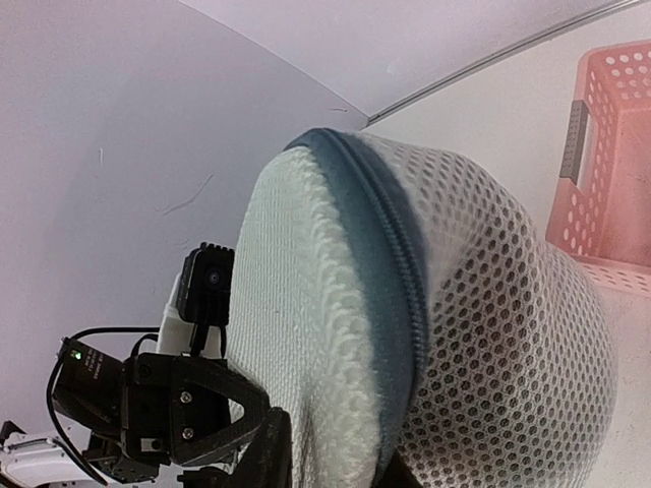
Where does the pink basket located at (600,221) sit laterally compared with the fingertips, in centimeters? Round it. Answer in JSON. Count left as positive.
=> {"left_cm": -25}
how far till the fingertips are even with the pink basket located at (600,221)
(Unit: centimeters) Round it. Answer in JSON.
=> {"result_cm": 16}
